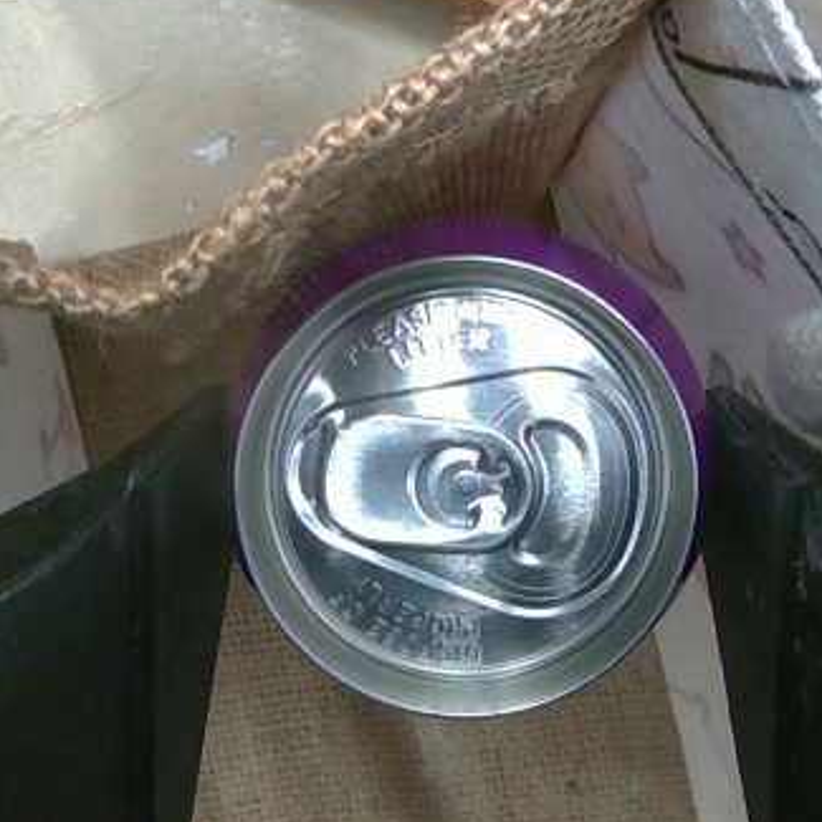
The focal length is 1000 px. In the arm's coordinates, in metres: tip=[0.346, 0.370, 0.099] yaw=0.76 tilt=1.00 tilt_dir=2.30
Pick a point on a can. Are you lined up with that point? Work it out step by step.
Can: pixel (471, 408)
Spot straight below the gripper: (472, 407)
Gap right in the image ≈ -0.001 m
Gap up in the image ≈ 0.000 m
Image right, in the arm's axes = (cos(yaw), sin(yaw)) = (cos(0.76), sin(0.76)) = (0.725, 0.689)
Image up, in the arm's axes = (-sin(yaw), cos(yaw)) = (-0.689, 0.725)
Move = gap right * image right + gap up * image up = -0.001 * (0.725, 0.689) + 0.000 * (-0.689, 0.725) = (-0.001, -0.001) m
Goal = tip + move = (0.346, 0.370) + (-0.001, -0.001) = (0.345, 0.369) m
Length of the move = sqrt((-0.001)^2 + (-0.001)^2) = 0.001 m
Lined up (within 0.02 m)? 0.001 < 0.02, so yes
